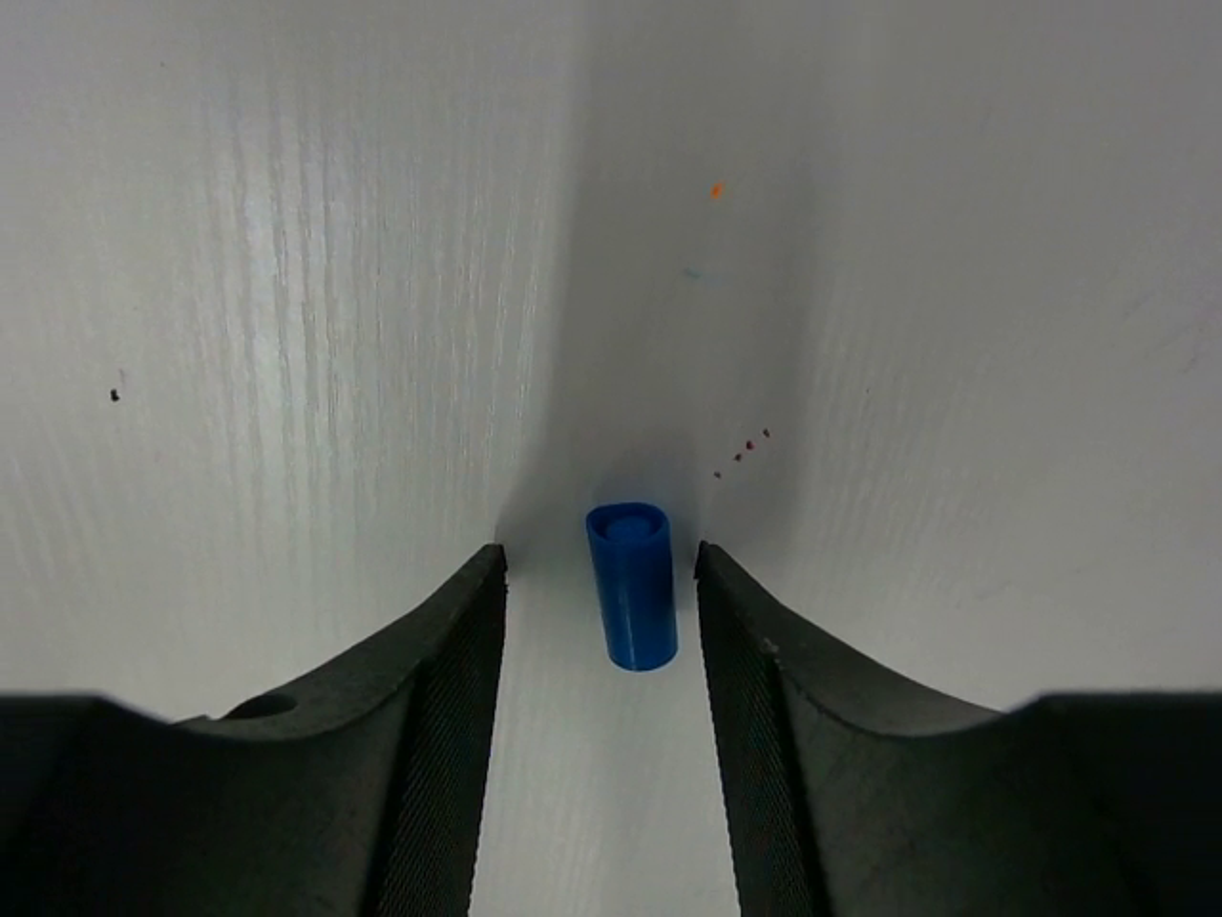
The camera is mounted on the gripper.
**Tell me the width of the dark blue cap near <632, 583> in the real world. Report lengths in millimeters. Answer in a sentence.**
Measured across, the dark blue cap near <632, 583> comes to 14 mm.

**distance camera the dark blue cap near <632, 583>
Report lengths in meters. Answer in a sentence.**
The z-distance from the camera to the dark blue cap near <632, 583> is 0.142 m.

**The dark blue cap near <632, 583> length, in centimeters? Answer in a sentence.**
The overall length of the dark blue cap near <632, 583> works out to 3.4 cm.

